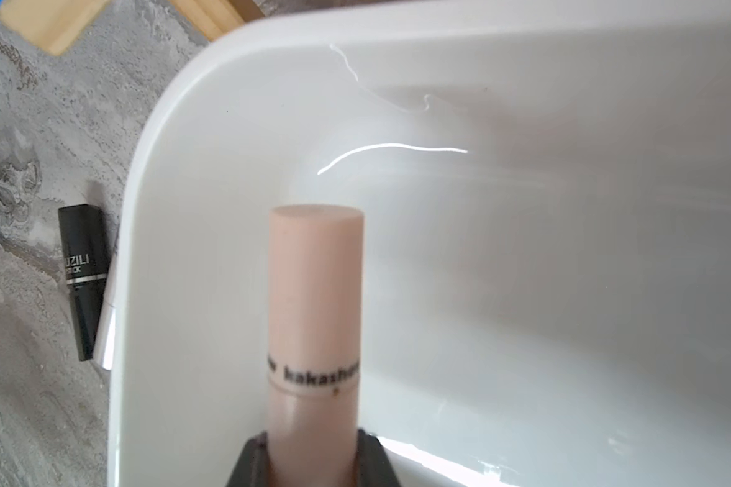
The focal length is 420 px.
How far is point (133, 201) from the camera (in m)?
0.11
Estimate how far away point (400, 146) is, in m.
0.14
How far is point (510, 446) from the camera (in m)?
0.12
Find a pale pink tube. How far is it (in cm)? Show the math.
Position in the image: (311, 420)
Edge pixels: (268, 403), (357, 405)
Size in the image = √((357 - 268)² + (405 - 403)²) = 89 px
True size ≈ 1.7 cm
Distance = focal length · true size / size in the image = 420 · 1.7 / 89 = 8.0 cm
